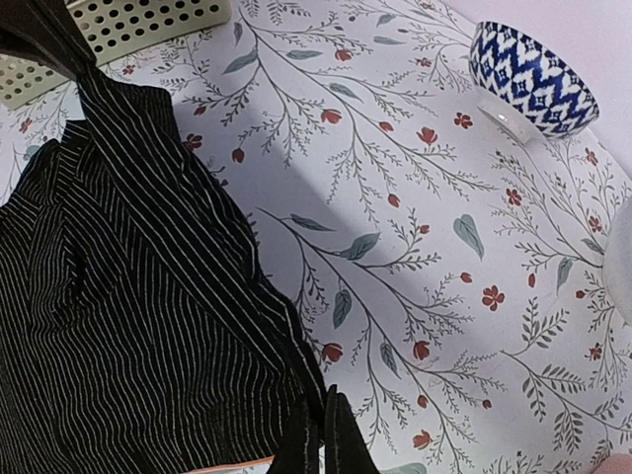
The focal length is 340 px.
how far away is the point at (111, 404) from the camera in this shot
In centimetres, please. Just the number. 15.9
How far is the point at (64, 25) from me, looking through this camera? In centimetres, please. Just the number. 10.5
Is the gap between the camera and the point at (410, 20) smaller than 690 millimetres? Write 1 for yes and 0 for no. 1
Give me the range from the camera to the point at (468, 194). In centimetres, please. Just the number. 22.2
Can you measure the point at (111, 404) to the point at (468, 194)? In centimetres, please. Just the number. 27.3
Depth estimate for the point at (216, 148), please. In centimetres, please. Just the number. 22.8
